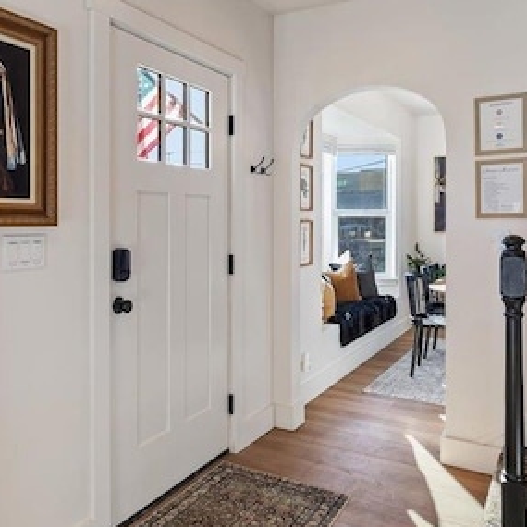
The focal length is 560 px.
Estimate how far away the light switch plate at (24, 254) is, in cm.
182.1
